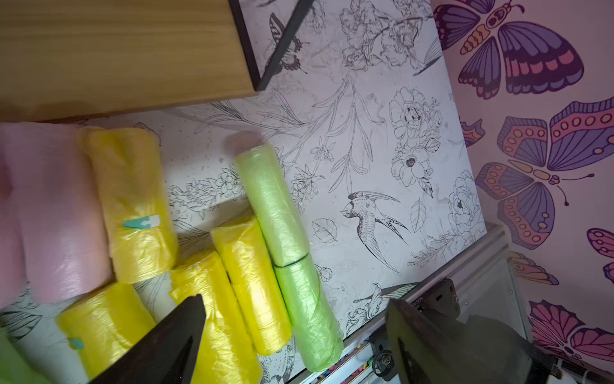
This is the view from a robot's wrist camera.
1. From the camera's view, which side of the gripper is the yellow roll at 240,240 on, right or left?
left
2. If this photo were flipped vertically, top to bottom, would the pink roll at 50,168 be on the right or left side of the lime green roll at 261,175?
left
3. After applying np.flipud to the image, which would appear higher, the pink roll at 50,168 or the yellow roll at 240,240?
the yellow roll
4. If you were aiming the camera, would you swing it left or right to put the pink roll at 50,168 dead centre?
left
